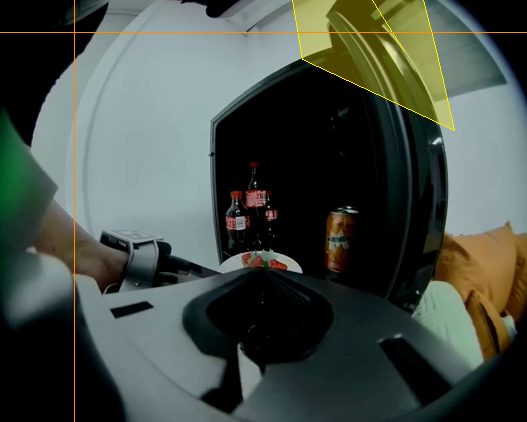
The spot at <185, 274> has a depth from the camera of 13.0 centimeters.
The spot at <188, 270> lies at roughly 13.5 centimeters from the camera.
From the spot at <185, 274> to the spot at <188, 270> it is 0.6 centimeters.
